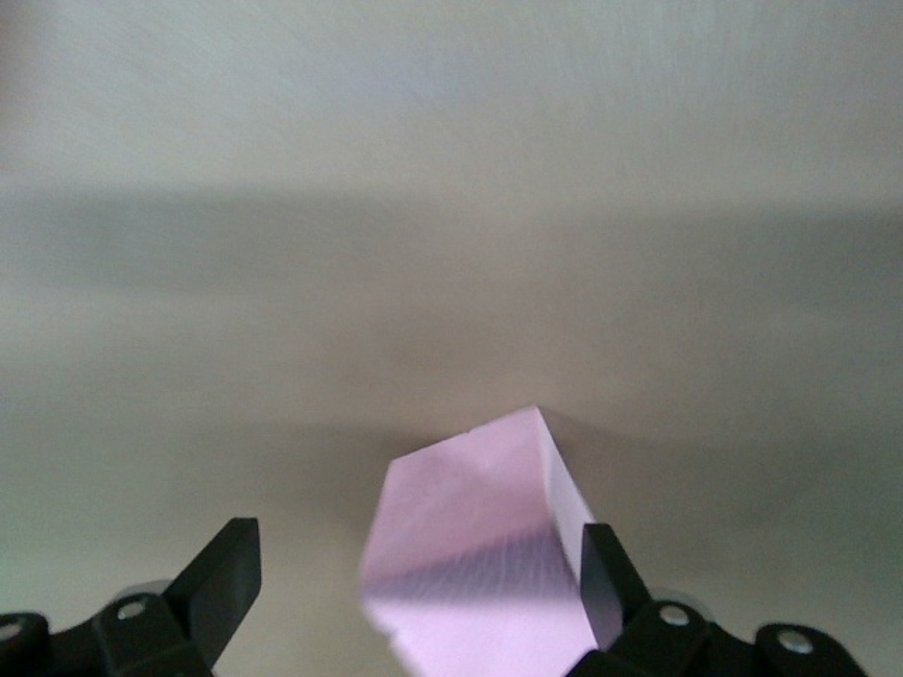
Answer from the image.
The gap between the jaw tips and the purple block at pixel [471, 564] is about two centimetres.
